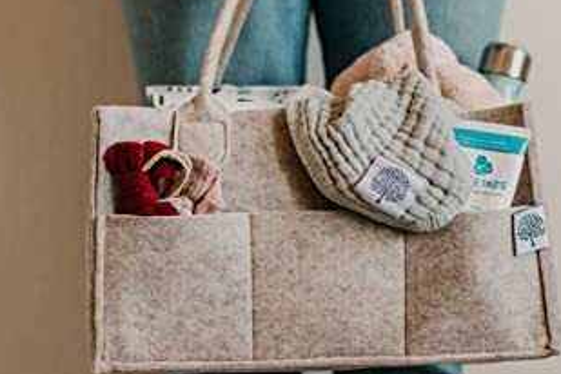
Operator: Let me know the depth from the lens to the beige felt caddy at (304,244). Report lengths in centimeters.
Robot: approximately 128.2 centimeters
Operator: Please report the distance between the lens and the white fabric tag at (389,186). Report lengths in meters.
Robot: approximately 1.271 meters
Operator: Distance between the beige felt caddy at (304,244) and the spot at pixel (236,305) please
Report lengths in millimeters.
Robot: approximately 69 millimeters
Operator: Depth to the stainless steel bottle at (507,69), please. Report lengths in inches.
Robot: approximately 57.3 inches
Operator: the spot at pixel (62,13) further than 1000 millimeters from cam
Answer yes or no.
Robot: yes
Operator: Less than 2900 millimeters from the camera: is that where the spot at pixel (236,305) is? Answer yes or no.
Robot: yes
